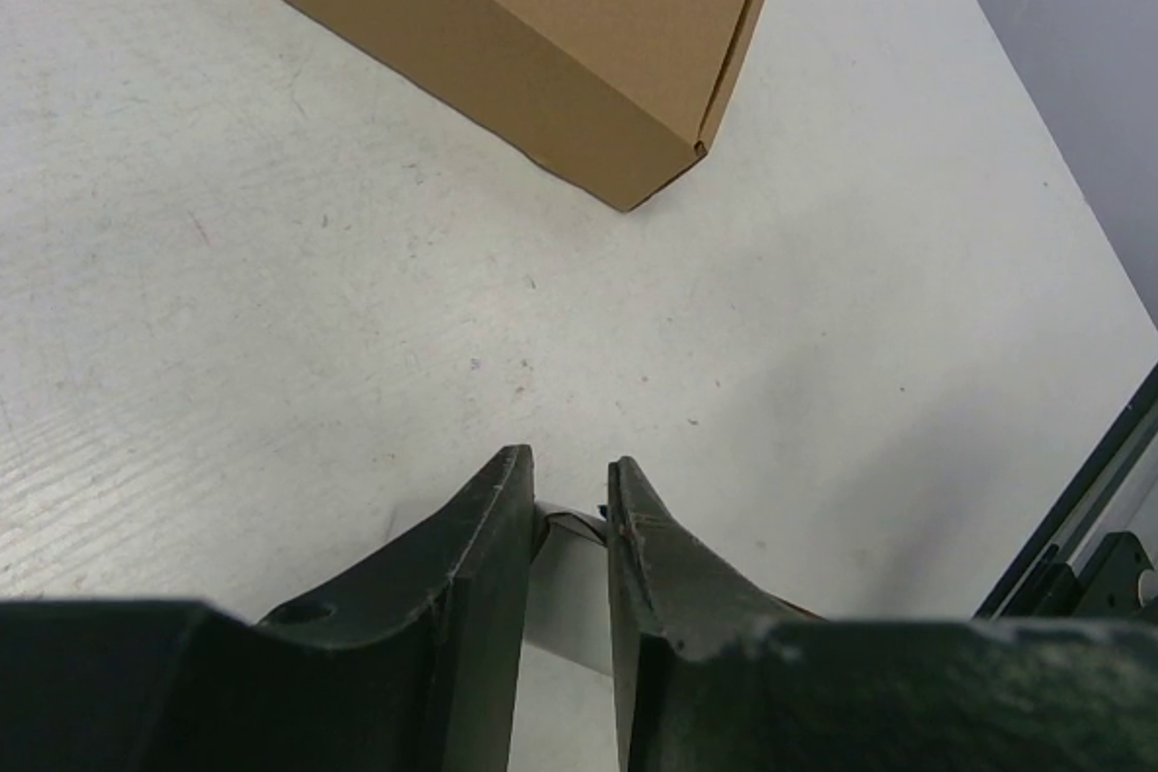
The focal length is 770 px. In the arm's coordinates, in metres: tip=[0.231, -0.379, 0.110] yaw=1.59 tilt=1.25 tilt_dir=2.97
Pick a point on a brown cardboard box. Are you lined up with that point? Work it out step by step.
Brown cardboard box: pixel (585, 32)
Spot straight below the gripper: (416, 526)
Error right in the picture: about 0.024 m
Error up in the picture: about 0.151 m
Picture right, in the arm's axes = (cos(yaw), sin(yaw)) = (cos(1.59), sin(1.59)) = (-0.019, 1.000)
Picture up, in the arm's axes = (-sin(yaw), cos(yaw)) = (-1.000, -0.019)
Move = error right * picture right + error up * picture up = 0.024 * (-0.019, 1.000) + 0.151 * (-1.000, -0.019) = (-0.151, 0.021) m
Target = tip + move = (0.231, -0.379) + (-0.151, 0.021) = (0.080, -0.358) m
Length of the move = sqrt((-0.151)^2 + 0.021^2) = 0.152 m
Lined up (within 0.02 m)? 0.152 >= 0.02, so no
